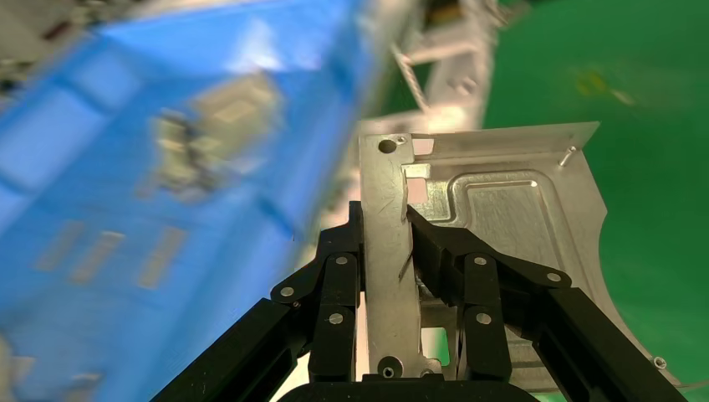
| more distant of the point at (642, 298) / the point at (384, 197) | the point at (642, 298) |
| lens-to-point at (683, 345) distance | 30.6 centimeters |
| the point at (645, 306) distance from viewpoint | 33.4 centimeters |
